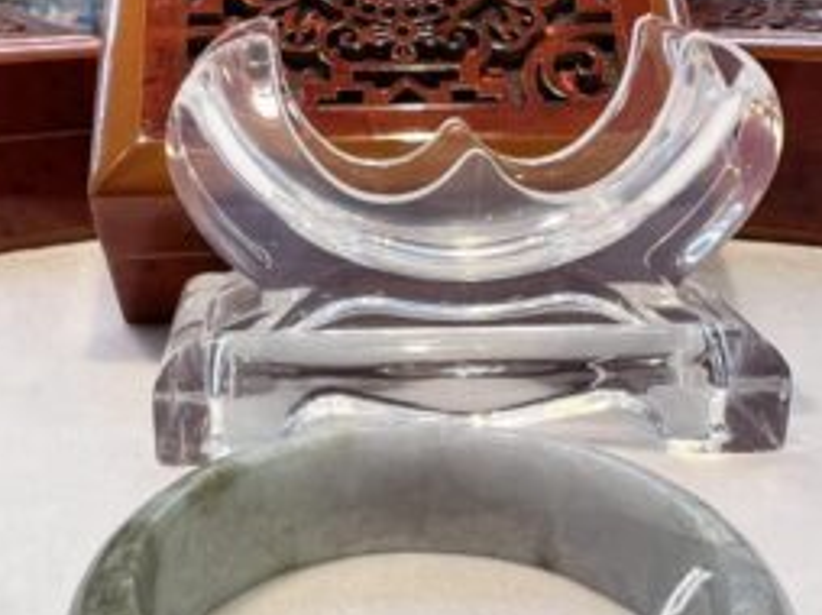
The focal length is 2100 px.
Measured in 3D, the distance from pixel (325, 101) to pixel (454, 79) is 0.021 m.
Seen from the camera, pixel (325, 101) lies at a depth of 0.322 m.
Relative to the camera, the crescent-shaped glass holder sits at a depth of 0.303 m.
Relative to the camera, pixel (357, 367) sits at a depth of 0.290 m.
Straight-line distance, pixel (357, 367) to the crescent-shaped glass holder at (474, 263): 0.026 m.
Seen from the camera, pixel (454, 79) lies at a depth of 0.328 m.
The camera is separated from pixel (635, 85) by 0.321 m.
